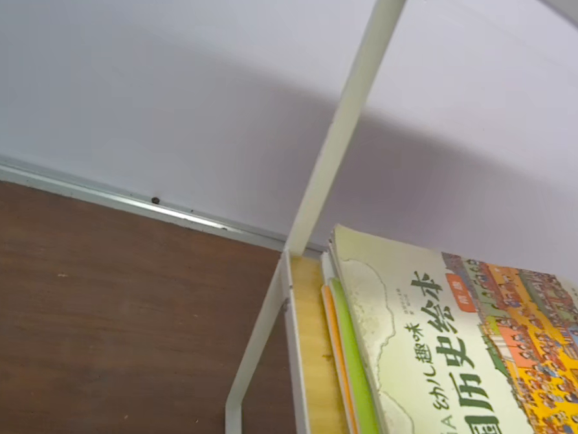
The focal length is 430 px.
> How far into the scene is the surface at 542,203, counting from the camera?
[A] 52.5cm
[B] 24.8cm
[A]
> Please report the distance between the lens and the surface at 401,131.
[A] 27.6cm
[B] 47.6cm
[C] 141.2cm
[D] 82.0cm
[B]
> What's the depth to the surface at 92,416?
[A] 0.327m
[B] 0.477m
[A]
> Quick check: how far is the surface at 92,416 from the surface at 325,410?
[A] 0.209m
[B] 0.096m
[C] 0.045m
[A]
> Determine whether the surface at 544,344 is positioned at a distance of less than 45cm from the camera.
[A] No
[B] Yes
[B]
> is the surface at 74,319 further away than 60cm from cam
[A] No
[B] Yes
[A]
